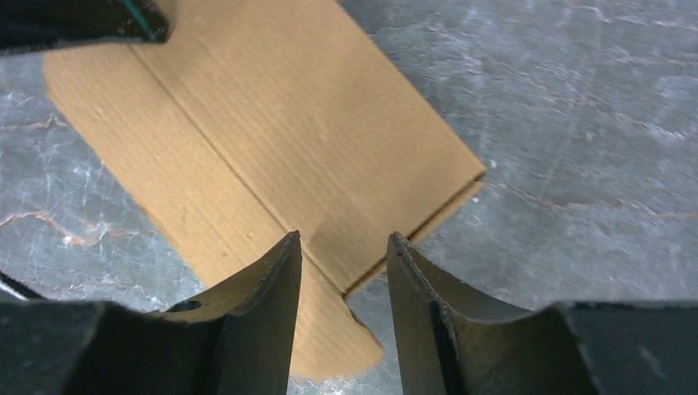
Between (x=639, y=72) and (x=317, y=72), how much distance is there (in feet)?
0.619

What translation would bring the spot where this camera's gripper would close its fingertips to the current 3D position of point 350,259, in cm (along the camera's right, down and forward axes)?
(0.3, 1.2, 1.9)

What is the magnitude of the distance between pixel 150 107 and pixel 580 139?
237mm

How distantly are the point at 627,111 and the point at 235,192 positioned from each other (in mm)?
225

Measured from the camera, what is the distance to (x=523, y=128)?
0.211 meters

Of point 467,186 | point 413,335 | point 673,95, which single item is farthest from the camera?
point 673,95

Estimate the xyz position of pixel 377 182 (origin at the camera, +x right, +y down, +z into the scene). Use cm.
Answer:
(1.4, -0.8, 16.7)

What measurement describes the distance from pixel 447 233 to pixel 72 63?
219 mm

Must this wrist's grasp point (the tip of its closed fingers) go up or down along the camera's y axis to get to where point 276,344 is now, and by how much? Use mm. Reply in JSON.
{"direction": "down", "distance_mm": 22}

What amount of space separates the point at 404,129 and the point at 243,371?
12.9cm

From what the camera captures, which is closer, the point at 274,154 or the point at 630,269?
the point at 274,154

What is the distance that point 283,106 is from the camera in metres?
0.170

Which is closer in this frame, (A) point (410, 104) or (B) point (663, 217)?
(A) point (410, 104)

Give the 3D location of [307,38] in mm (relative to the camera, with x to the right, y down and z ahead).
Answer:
(-19, -77, 170)

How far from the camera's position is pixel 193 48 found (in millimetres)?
172

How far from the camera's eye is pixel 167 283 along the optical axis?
232 mm

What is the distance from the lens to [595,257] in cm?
20.9

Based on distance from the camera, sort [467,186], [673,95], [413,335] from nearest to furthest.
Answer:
[413,335], [467,186], [673,95]

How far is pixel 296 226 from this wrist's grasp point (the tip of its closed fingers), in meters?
0.030

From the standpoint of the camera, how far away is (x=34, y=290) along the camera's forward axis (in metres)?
0.241

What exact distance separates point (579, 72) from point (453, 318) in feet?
0.692

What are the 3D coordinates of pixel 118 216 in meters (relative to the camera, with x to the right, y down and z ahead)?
(-0.152, 0.012, 0.235)

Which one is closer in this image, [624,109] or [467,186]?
[467,186]

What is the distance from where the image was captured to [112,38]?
15.0cm

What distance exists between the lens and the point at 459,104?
21.4 centimetres

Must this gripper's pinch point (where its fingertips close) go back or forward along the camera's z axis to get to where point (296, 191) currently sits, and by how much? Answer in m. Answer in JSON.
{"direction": "forward", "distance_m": 0.020}

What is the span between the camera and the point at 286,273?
11.0 cm
